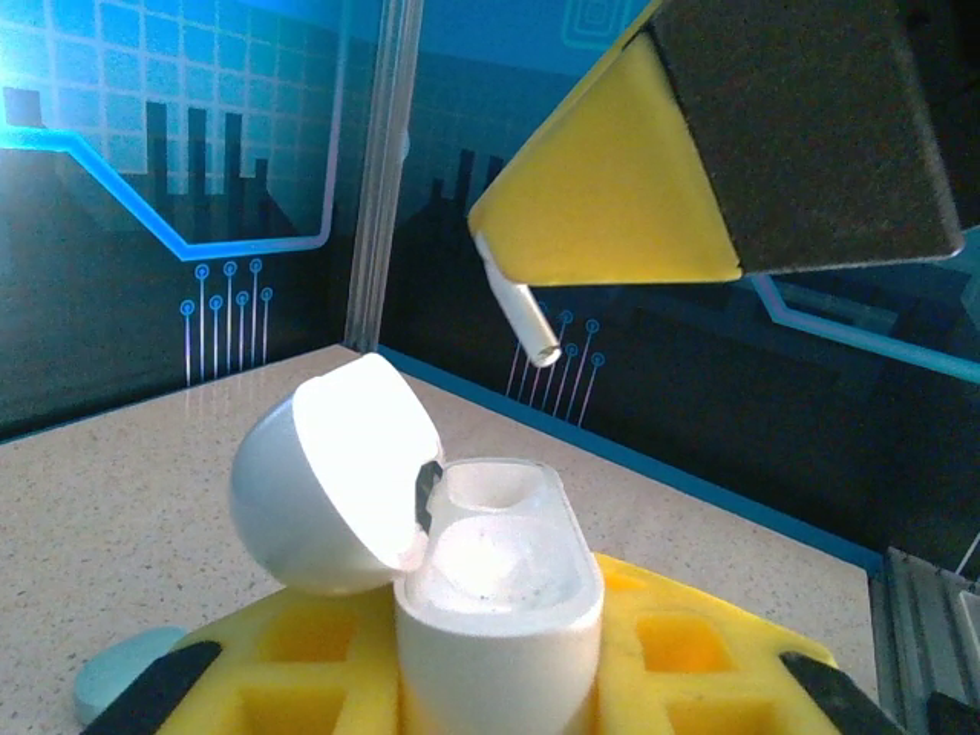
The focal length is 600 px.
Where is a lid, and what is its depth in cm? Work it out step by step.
Pixel: (334, 473)
Edge pixels: (295, 393), (385, 582)
Size in the image = sqrt((385 - 295)**2 + (582 - 393)**2) = 209 px
Real size ~ 2.0 cm
Distance = focal length * real size / size in the image = 600 * 2.0 / 209 = 5.7 cm
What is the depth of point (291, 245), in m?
0.759
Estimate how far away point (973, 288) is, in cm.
54.7
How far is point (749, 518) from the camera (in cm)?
65.5
